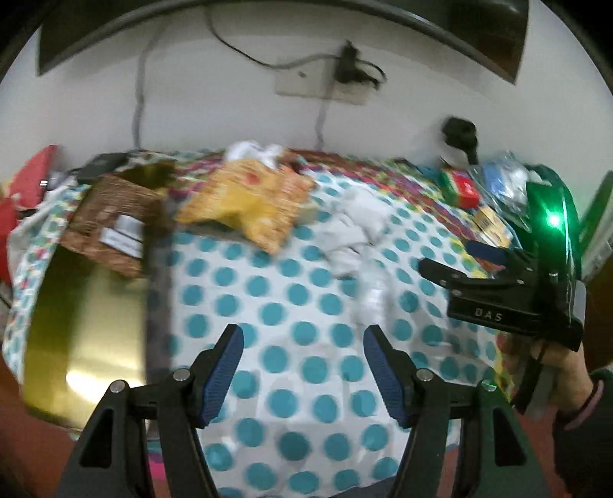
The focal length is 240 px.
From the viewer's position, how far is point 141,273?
0.21 metres

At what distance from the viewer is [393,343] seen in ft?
0.67

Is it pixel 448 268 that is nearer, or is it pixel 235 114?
pixel 448 268

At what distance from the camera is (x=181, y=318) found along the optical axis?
0.20 meters

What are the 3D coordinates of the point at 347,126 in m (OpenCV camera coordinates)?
(0.090, -0.278, 0.413)

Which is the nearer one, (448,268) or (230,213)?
(448,268)

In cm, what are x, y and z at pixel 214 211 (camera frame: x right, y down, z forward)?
(-9.3, -5.5, 23.3)

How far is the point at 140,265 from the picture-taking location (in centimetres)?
20.7

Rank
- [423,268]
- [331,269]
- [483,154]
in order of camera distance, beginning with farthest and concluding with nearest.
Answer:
[483,154]
[331,269]
[423,268]

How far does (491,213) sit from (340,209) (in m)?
0.34

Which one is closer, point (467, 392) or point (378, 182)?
point (467, 392)

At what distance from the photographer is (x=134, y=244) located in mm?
198

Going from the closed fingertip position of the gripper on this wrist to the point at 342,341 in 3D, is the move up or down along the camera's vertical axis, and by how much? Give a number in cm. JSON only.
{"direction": "down", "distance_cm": 3.5}

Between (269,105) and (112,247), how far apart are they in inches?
14.37

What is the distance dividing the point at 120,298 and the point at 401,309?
0.30 metres

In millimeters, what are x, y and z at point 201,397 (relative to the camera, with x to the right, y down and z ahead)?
(-34, 44, 64)

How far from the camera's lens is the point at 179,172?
35.3 cm

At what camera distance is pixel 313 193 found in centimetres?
34.2

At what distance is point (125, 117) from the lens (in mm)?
318

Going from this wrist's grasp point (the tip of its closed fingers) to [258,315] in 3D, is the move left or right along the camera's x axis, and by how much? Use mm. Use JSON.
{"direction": "left", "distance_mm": 40}

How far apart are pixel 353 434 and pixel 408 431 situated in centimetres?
5.1

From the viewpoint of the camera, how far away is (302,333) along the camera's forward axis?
0.20m

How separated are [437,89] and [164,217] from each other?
0.55 m

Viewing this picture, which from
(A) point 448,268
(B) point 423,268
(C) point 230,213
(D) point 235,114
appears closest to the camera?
(A) point 448,268

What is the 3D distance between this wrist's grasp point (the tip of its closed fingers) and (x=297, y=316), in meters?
0.08

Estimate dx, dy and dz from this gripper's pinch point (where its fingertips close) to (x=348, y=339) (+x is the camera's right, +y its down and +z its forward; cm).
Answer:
(4.2, 3.4, 7.3)

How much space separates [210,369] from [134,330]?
0.16m
